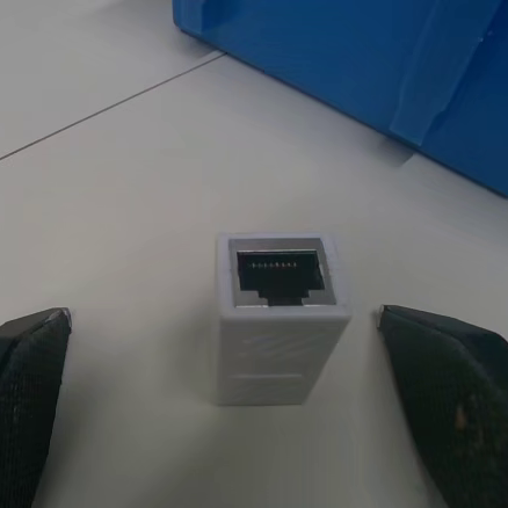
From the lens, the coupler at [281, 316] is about 7 cm away.
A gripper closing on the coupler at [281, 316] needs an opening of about 2 cm.
